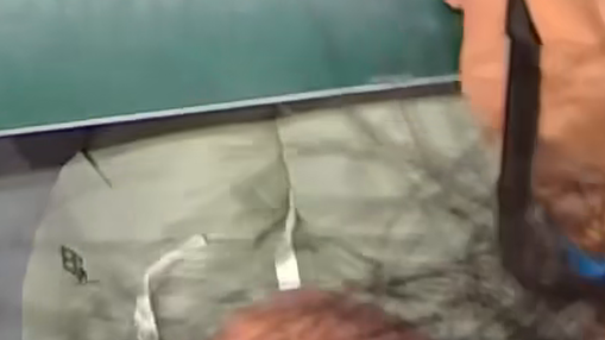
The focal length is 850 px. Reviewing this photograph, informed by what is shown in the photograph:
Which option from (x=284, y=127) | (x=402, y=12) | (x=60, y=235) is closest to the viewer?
(x=402, y=12)

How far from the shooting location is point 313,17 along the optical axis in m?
0.364

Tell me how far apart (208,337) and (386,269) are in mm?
116

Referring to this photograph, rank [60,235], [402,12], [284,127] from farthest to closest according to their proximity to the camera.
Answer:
[60,235]
[284,127]
[402,12]

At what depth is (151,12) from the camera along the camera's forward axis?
36.5cm

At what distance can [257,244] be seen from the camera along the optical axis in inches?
22.02

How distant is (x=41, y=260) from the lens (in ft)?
2.309

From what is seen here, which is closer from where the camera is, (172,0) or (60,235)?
(172,0)

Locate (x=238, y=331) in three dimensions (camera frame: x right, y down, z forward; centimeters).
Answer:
(-3.8, 9.9, 55.7)

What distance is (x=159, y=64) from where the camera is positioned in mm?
369

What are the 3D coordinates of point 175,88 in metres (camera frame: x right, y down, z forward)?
(-0.052, -0.035, 0.371)

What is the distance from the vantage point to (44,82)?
37.5cm

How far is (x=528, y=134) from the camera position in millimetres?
299

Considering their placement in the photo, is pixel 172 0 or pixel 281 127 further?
pixel 281 127

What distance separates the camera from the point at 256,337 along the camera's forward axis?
558 millimetres

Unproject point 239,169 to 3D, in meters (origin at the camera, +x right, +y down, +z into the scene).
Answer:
(-0.038, -0.001, 0.556)

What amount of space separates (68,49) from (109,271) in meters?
0.292

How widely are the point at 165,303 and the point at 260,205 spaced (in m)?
0.081

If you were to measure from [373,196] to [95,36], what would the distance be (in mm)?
228

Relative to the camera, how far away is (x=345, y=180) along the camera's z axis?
550mm

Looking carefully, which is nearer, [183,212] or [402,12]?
[402,12]

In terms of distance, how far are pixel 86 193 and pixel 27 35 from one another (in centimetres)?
30.5

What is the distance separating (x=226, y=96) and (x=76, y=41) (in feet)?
0.213
